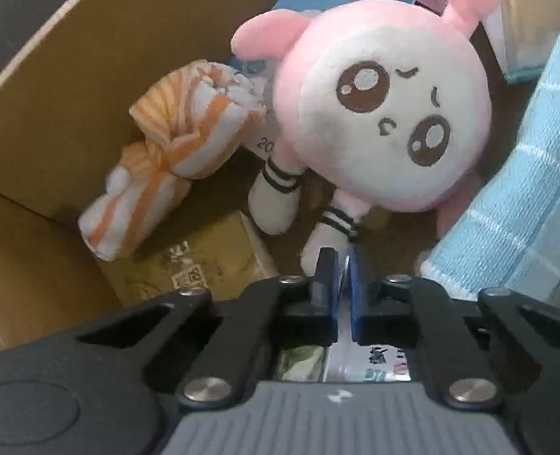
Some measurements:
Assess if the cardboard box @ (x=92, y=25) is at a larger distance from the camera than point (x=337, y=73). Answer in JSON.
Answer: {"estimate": true}
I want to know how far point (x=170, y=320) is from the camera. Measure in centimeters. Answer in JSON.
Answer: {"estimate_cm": 8.3}
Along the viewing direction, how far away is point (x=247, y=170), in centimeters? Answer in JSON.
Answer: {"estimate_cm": 26.5}
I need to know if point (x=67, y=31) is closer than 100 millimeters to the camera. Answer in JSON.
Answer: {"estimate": false}
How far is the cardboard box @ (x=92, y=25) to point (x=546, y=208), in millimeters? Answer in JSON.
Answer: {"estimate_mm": 243}
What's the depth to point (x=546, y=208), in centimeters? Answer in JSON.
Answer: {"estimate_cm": 15.0}
